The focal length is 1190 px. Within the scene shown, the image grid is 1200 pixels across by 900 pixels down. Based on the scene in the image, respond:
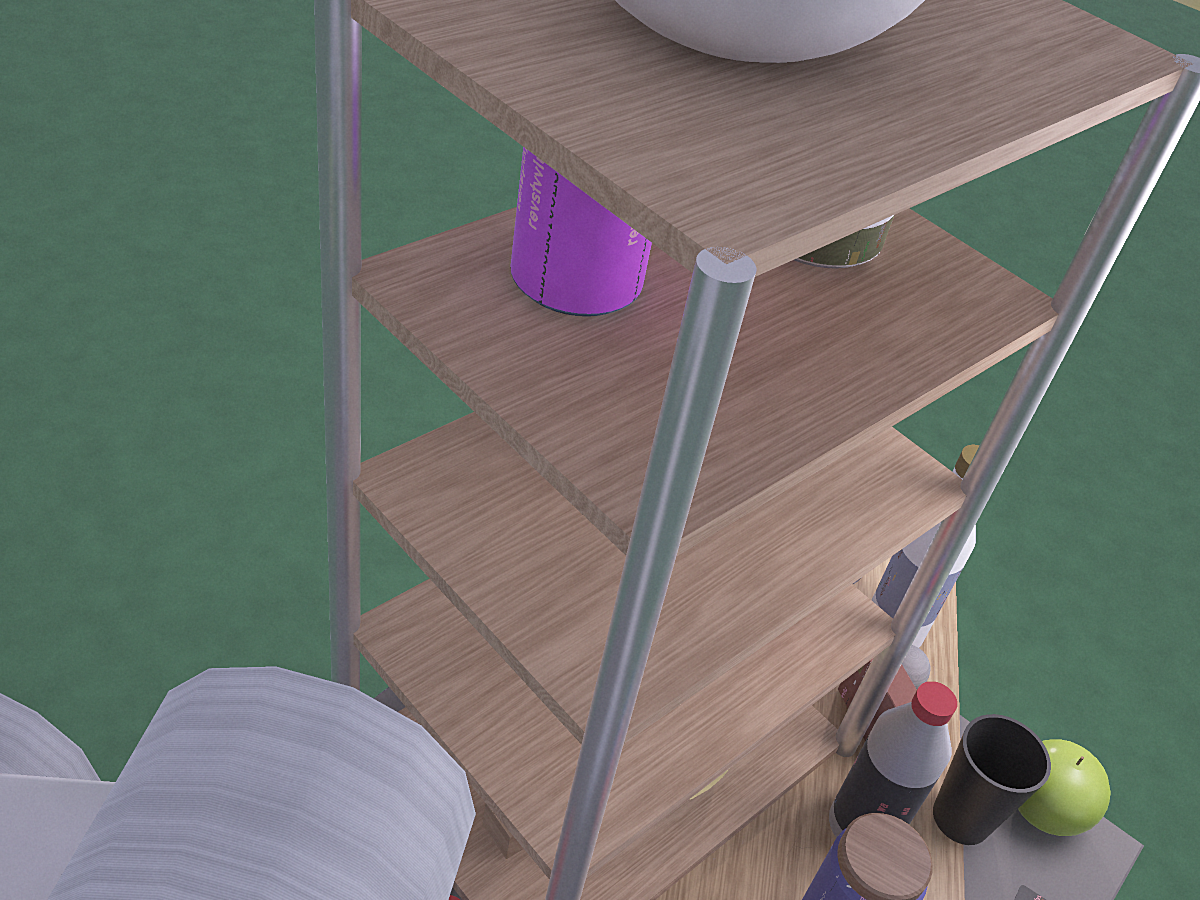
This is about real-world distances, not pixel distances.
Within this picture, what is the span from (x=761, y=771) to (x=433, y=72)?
2.247 ft

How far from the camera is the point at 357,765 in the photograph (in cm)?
32.5

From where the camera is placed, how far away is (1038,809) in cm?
97.4

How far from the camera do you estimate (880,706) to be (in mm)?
1016

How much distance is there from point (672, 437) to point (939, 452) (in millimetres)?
2164

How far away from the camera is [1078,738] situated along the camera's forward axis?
6.648 feet

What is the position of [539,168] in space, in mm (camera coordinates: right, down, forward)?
(-30, -139, 588)

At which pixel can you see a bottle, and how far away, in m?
(898, 759), 0.882 m

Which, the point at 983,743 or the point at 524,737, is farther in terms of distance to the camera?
the point at 983,743

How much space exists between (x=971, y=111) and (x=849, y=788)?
591mm

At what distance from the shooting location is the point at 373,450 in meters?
2.283

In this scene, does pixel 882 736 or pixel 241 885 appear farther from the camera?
pixel 882 736

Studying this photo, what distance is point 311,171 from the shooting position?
9.665 ft

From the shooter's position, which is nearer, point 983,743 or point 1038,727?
point 983,743

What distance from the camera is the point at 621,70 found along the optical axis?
51.1cm

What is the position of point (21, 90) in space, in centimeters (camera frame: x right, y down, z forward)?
(-146.9, -91.3, 302.6)

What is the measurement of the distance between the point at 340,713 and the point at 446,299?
0.340 meters

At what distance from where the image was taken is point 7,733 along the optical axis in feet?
1.385
